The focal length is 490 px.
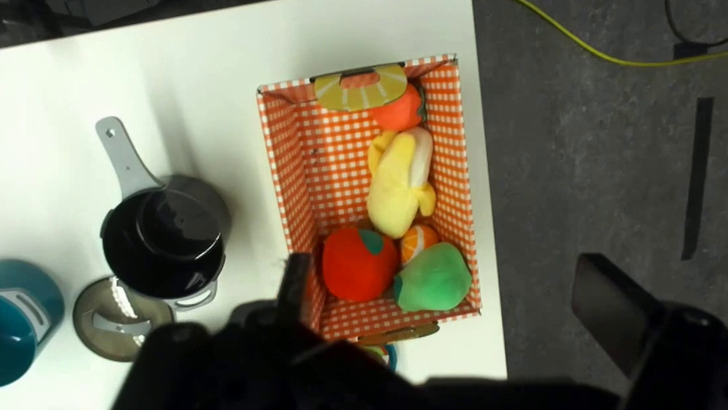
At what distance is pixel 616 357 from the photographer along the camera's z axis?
0.441ft

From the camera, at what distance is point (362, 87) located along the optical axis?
0.409m

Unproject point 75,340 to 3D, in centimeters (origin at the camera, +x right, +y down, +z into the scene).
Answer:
(-33.8, 15.8, 55.7)

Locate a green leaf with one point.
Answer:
[372, 241]

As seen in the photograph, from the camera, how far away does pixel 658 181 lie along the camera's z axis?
1.466 meters

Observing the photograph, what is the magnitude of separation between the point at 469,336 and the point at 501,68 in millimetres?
898

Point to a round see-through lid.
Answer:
(103, 338)

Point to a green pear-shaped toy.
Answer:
(433,278)

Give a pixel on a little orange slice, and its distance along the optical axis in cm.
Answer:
(418, 241), 52.0 cm

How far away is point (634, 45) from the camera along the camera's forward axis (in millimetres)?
1333

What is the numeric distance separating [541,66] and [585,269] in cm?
130.0

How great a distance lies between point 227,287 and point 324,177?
6.85 inches

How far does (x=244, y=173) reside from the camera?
0.530 meters

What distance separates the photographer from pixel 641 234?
59.61 inches

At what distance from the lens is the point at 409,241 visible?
52.6 centimetres

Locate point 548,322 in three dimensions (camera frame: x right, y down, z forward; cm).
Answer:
(58.6, 37.3, 157.0)

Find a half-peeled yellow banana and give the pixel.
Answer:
(395, 189)

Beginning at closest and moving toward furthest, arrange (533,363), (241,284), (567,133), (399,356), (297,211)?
(297,211) → (241,284) → (399,356) → (567,133) → (533,363)

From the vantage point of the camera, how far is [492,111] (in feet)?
4.419

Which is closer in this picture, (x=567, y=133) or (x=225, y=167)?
(x=225, y=167)

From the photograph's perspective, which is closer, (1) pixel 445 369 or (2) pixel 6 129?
(2) pixel 6 129

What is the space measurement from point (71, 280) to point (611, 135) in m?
1.374
